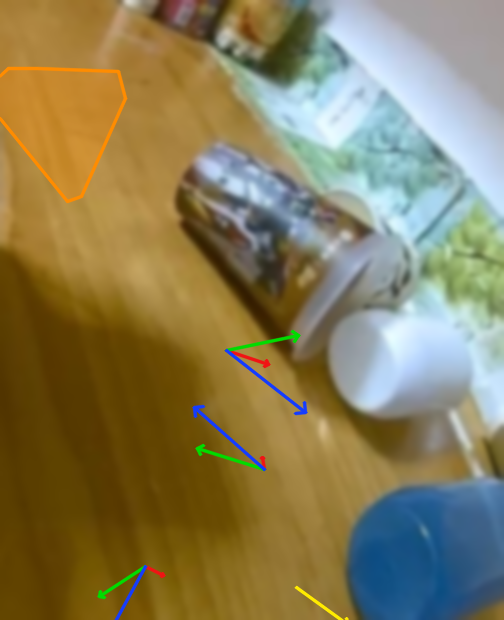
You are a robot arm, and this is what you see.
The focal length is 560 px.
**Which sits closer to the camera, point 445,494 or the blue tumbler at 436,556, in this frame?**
The blue tumbler at 436,556 is nearer.

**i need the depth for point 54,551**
16.7 centimetres or so.

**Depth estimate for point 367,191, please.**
Roughly 60.1 centimetres from the viewpoint.

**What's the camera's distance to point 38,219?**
26.7 centimetres from the camera.

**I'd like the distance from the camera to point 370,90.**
Estimated at 60.6 centimetres.

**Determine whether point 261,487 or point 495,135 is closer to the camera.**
Point 261,487 is nearer.

